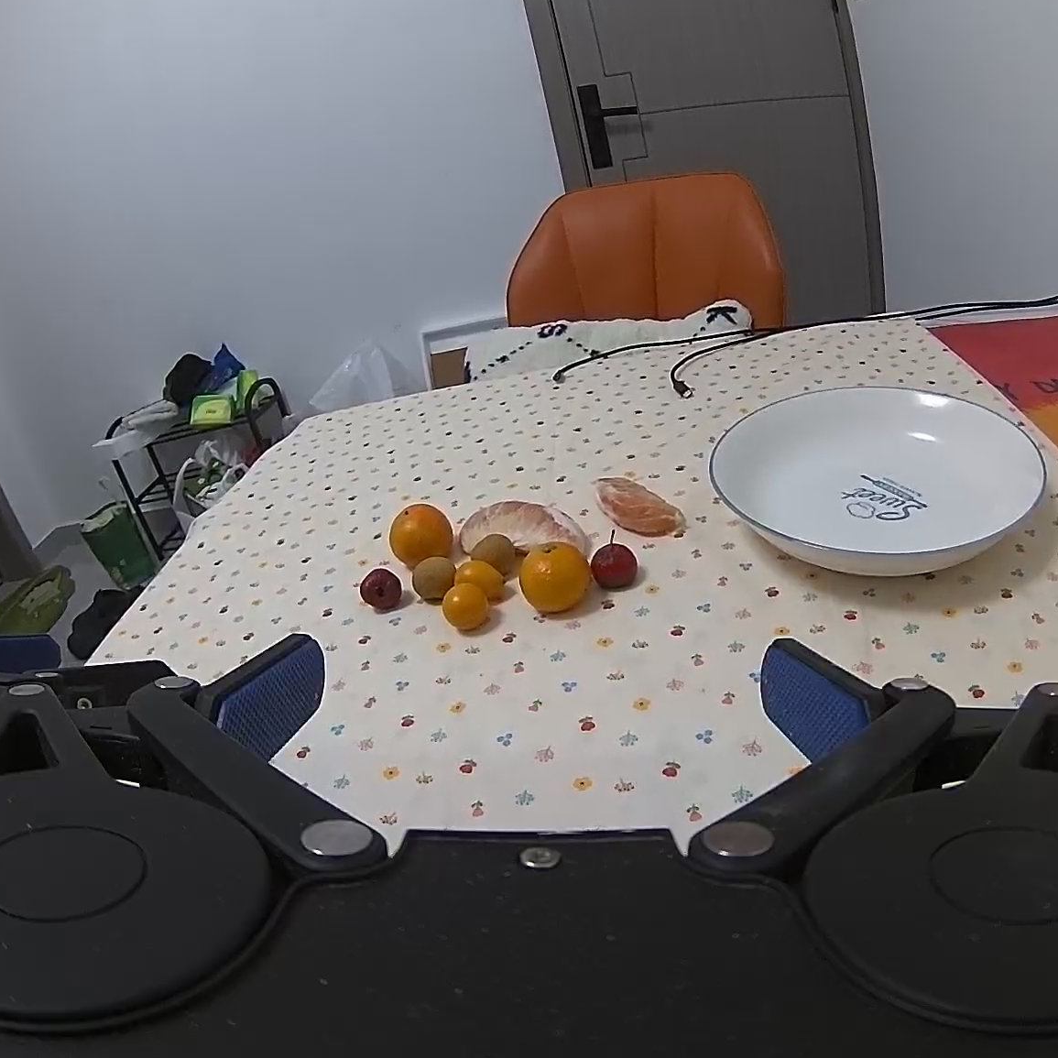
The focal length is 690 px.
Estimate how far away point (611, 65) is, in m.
1.573
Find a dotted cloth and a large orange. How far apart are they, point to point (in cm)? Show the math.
Dotted cloth: pixel (613, 714), depth ~ 29.3 cm
Large orange: pixel (419, 531), depth ~ 42.4 cm
Offset in the image plane ~ 13.0 cm
Depth offset = 42.4 - 29.3 = 13.1 cm
Total distance = sqrt(offset in the image plane**2 + depth offset**2) = sqrt(13.0**2 + 13.1**2) = 18.5 cm
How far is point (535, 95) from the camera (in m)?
1.638
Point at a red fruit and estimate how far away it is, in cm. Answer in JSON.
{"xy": [379, 590], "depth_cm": 39.8}
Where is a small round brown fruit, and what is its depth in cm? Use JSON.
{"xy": [435, 573], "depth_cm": 39.5}
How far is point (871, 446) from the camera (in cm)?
42.6
